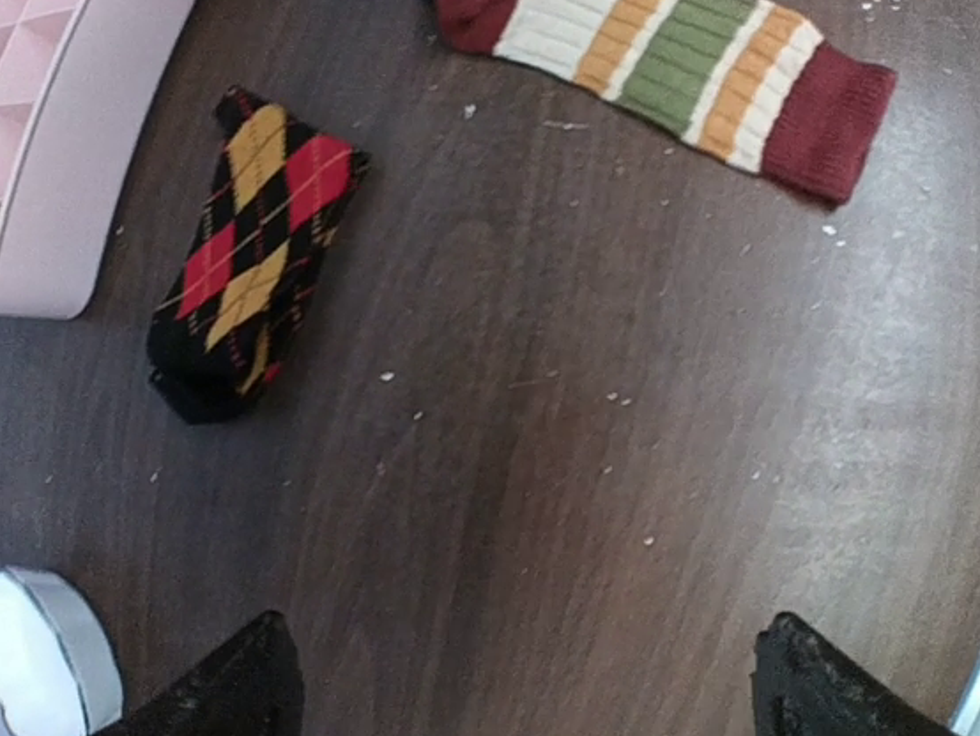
> If you faced the camera, which of your ears, right or left, would be farther from the red cuff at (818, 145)?
right
> Which side of the red cuff is its near side to the gripper, right or left, as the camera sees it?
left
> Does moving the striped sock at (720, 66) to the image centre require increasing its x-coordinate?
no
> To hold on to the striped sock at (720, 66) for as long as possible while panning, which way should the camera go, right or left?
right
